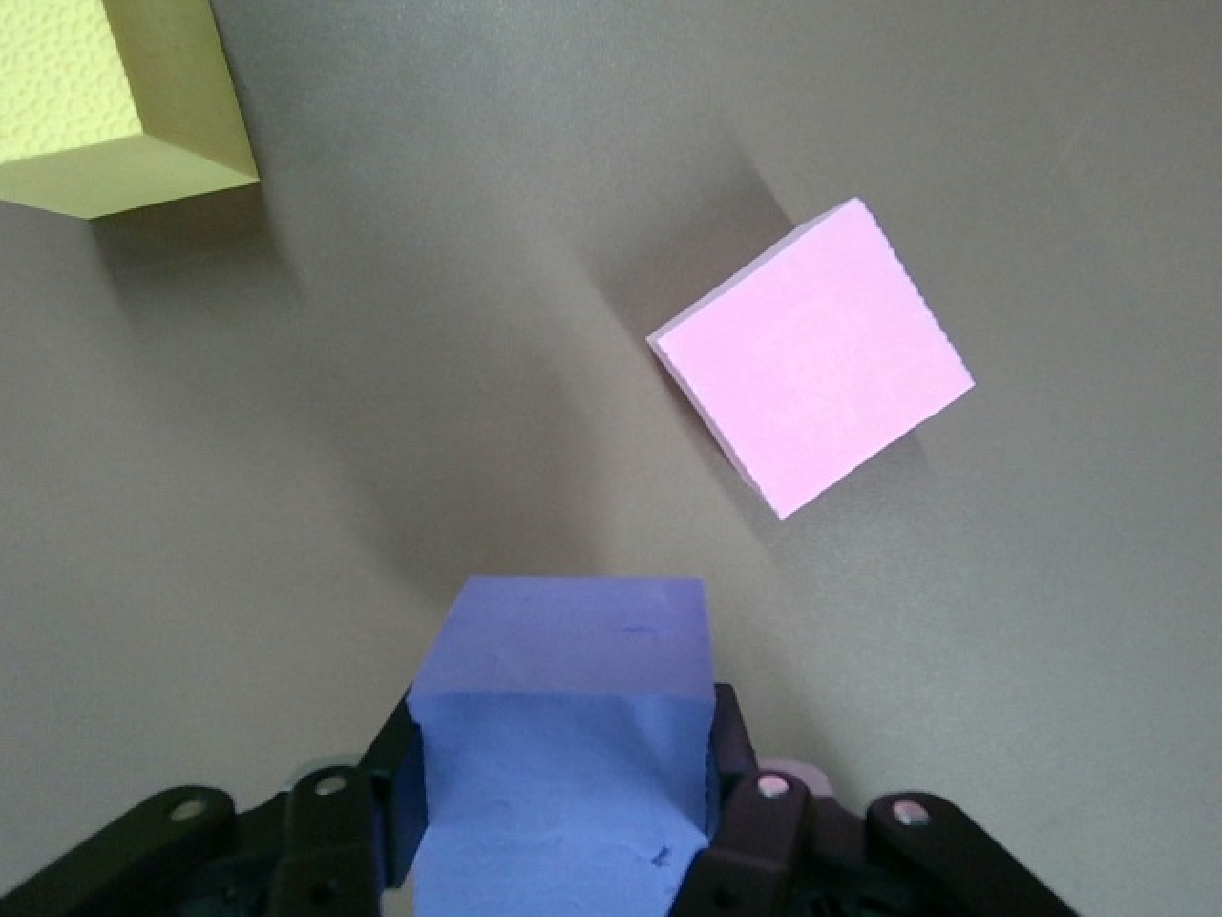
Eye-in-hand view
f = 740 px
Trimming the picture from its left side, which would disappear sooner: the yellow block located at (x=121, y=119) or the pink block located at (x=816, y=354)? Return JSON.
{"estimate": "the yellow block"}
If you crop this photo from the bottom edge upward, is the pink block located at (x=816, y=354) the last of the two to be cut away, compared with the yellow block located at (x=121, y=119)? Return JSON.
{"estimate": "no"}
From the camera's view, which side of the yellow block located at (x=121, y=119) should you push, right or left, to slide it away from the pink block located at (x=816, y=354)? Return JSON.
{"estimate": "right"}
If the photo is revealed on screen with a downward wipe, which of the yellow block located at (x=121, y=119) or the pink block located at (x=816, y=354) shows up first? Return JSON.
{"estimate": "the yellow block"}
